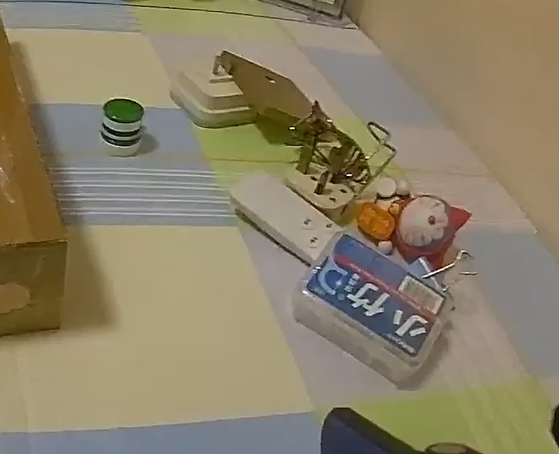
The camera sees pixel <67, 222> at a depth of 380 mm.
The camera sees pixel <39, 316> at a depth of 303 mm.
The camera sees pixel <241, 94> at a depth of 506 mm.
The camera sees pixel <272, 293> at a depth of 387 mm.
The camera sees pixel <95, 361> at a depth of 312 mm.
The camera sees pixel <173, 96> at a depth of 525 mm.
